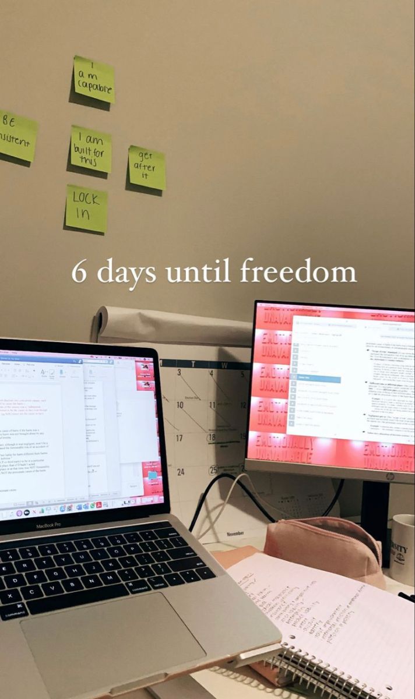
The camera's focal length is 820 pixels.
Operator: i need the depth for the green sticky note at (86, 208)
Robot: 135.6 centimeters
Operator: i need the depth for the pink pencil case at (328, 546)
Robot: 122.9 centimeters
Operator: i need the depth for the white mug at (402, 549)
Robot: 133.3 centimeters
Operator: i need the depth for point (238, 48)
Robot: 150.9 centimeters
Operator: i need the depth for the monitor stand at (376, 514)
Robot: 143.8 centimeters
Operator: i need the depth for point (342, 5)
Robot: 164.6 centimeters
